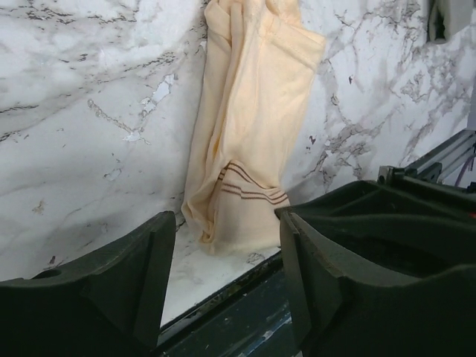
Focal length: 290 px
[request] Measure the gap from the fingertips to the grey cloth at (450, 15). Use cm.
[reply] 39.9 cm
